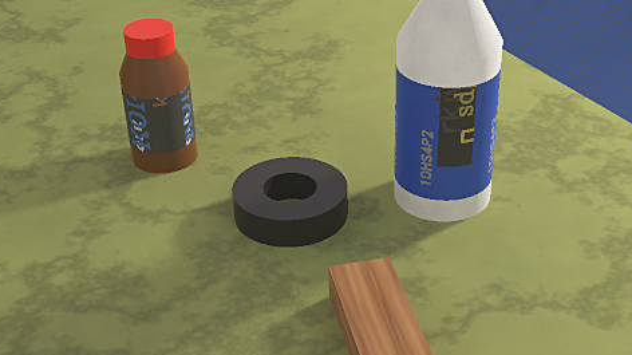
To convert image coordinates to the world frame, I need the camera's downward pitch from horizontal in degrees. 33
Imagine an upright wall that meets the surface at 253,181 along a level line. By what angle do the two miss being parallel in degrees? 90
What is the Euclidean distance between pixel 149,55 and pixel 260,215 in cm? 12
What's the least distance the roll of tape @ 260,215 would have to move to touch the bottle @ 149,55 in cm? 5
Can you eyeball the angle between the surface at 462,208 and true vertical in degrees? 0
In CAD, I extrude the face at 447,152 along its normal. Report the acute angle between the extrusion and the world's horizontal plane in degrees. 0
